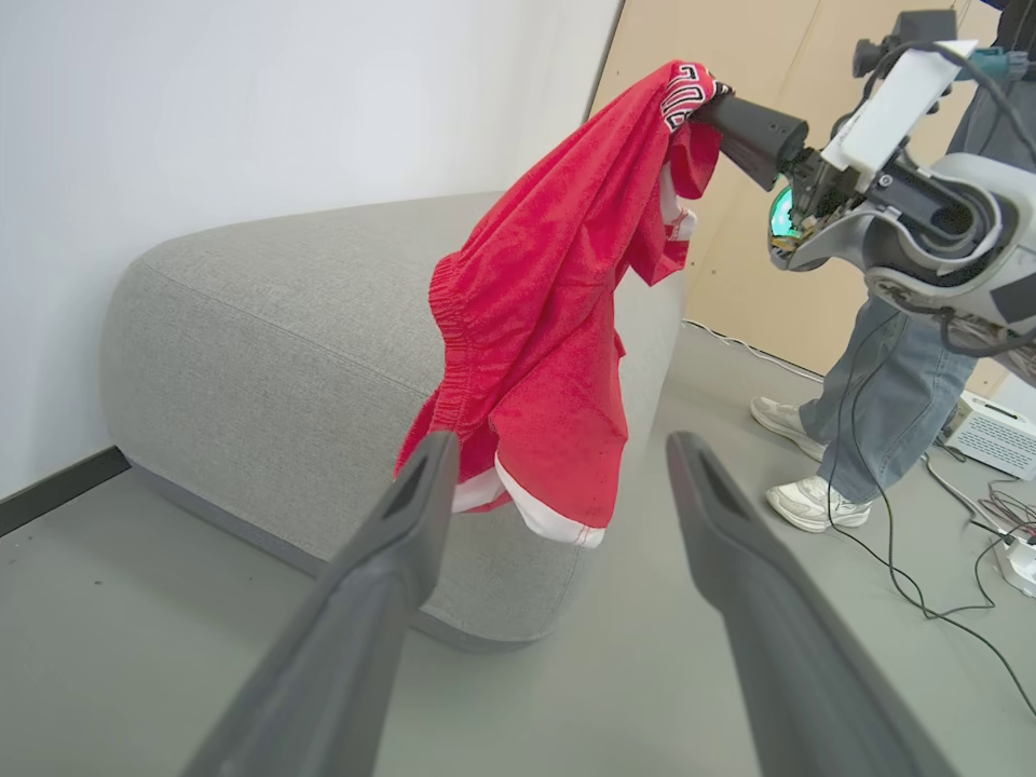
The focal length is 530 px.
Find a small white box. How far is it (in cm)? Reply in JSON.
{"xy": [987, 430], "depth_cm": 166.6}
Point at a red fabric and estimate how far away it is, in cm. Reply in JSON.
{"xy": [527, 397], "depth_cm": 25.5}
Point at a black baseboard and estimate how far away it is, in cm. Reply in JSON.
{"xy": [4, 516], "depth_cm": 52.7}
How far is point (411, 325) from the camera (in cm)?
48.6
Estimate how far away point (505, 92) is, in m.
1.125
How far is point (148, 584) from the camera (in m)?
0.546
